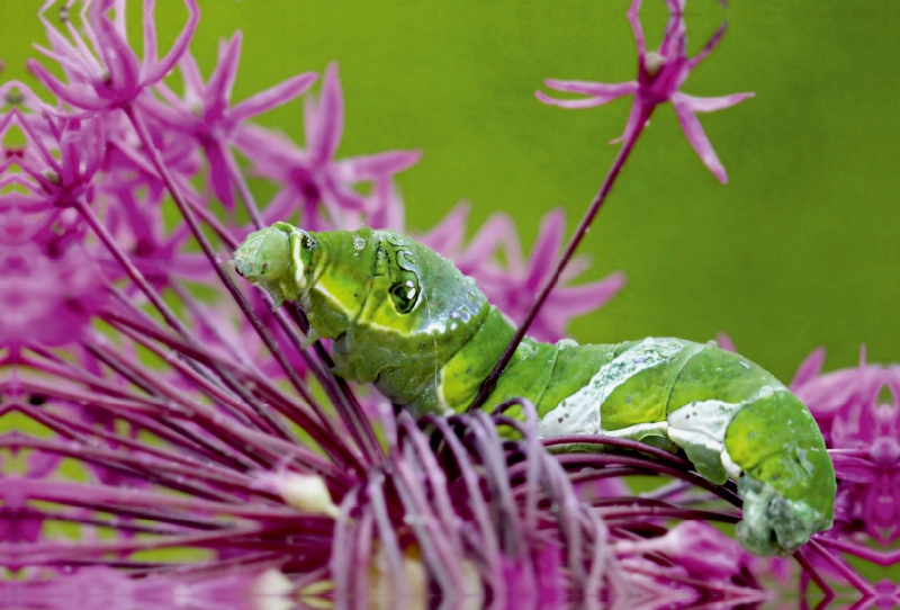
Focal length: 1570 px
Query: Which one is more distant from the lens: the dark purple stem crossing at pixel (565,258) or the pink flower at pixel (521,271)?
Result: the pink flower
Query: How far does the camera sit from the thin stalk at pixel (227,280) (inches)?
Result: 3.9 inches
Query: Give an estimate of the distance between the thin stalk at pixel (227,280) and the dark purple stem crossing at pixel (565,258). Give it in inches.
Result: 0.8 inches
Query: Estimate how far from the lens point (358,25) is. Give it in inches.
Result: 6.2 inches
Query: Estimate depth: point (329,307). Give it in inches.
Result: 3.8 inches
Query: What distance separates point (831,385) from the camera (inches)?
Result: 4.5 inches
Query: In this picture, how far from the camera is point (417,365) (inches)?
Result: 3.9 inches
